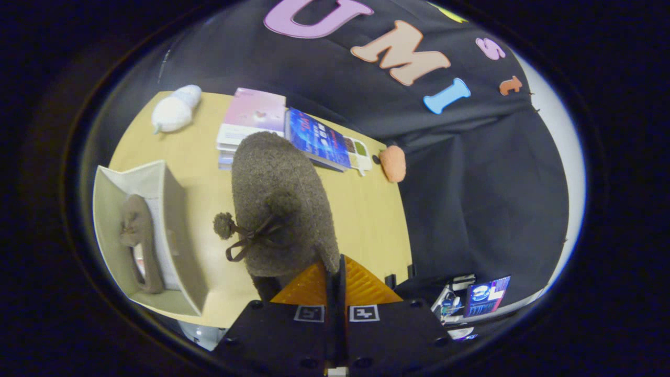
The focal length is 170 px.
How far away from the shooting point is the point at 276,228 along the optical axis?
0.11m

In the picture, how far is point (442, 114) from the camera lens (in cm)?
73.3

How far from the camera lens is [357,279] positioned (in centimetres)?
9.9

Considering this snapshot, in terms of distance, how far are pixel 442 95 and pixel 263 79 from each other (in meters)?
0.84

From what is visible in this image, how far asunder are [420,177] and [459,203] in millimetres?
364

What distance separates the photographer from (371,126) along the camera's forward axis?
0.86 meters

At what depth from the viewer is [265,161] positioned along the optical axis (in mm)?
123

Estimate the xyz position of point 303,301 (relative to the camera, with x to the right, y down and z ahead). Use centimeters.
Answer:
(-1.9, 6.5, 7.4)

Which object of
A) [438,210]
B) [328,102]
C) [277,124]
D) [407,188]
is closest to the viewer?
[277,124]

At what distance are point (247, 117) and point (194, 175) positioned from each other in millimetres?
208

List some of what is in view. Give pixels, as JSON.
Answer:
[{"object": "open storage box", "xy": [173, 246]}]

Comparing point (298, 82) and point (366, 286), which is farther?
point (298, 82)

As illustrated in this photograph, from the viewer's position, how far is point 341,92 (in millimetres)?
633

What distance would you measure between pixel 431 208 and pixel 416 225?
7.58 inches

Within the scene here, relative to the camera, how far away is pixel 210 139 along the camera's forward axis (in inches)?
13.56

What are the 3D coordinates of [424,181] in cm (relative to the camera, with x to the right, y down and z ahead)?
(60.9, -11.2, 112.2)

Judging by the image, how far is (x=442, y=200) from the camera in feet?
3.40

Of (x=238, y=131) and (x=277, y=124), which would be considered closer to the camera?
(x=238, y=131)
